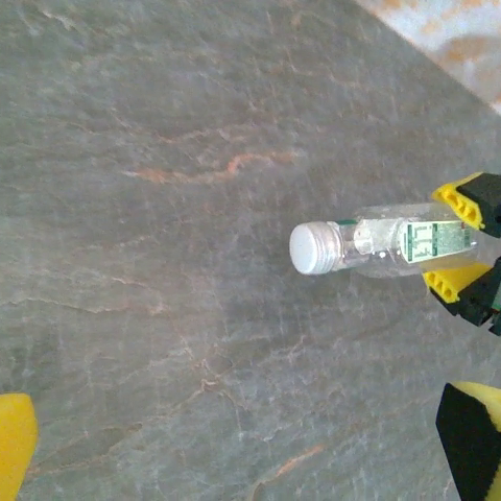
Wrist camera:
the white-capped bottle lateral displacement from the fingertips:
Right by 12 cm.
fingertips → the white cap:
23 cm.
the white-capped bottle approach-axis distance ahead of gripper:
22 cm.
